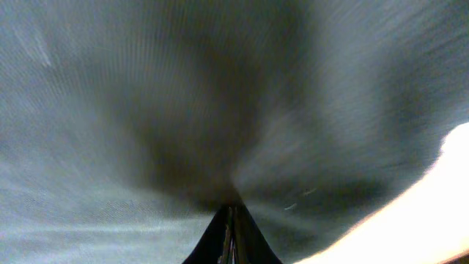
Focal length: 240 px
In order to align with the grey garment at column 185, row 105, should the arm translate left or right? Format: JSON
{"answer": "left"}
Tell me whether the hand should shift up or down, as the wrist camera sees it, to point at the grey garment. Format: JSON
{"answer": "up"}
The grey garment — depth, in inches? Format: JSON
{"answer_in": 2.7}
